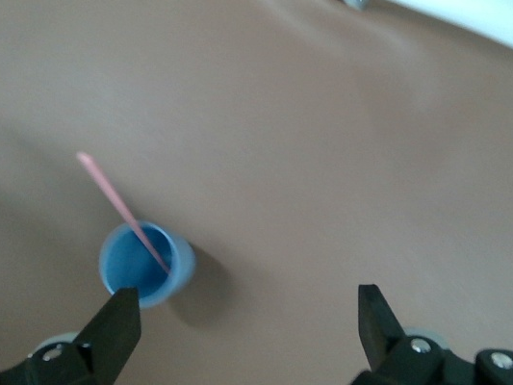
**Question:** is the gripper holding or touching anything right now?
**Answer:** no, nothing

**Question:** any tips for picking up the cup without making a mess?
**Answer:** grip it gently and keep it upright

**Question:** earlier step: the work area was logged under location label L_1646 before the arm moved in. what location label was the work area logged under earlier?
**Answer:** it was logged under L_1646.

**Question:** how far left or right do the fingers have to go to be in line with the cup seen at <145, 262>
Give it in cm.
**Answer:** Left by 13.8 centimetres

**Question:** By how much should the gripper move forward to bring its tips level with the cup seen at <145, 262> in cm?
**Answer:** 26.4 centimetres

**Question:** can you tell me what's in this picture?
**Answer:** a blue cup with a pink stick leaning in it sits on a plain beige-grey surface, with two black gripper fingers at the bottom edge and something pale in the top right corner.

